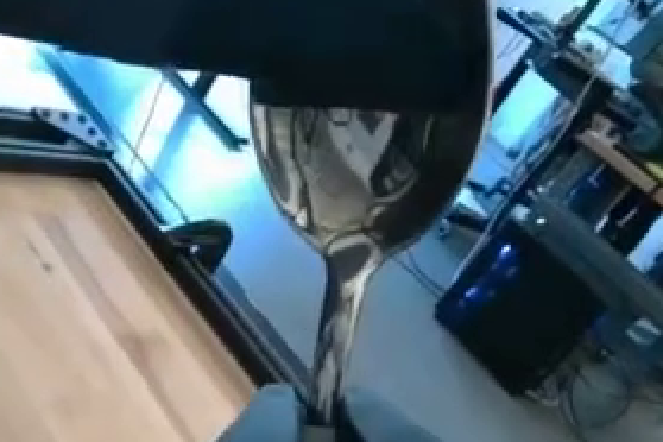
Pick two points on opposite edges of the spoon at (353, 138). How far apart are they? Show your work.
Physical size ≈ 3.2 cm
Edge pixels: (253, 109), (466, 171)
Size in the image = sqrt((466 - 253)^2 + (171 - 109)^2) = 222 px
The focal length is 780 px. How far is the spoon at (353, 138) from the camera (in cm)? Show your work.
Depth = focal length * physical size / size in the image = 780 * 3.2 / 222 = 11.2 cm
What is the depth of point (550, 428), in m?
2.92
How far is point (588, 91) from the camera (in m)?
3.41
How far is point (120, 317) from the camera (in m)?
0.58
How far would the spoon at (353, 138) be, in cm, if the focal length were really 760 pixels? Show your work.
Depth = focal length * physical size / size in the image = 760 * 3.2 / 222 = 11.0 cm
